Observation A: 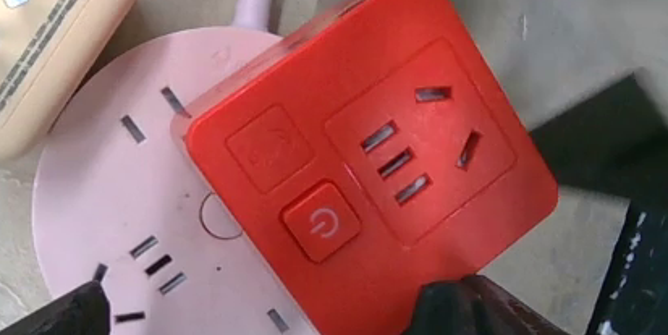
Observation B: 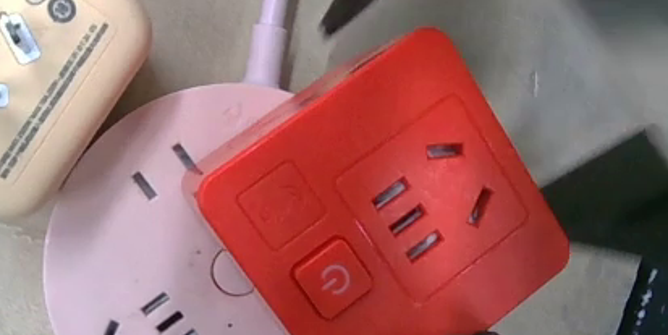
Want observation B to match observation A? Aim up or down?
down

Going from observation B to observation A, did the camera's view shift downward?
yes

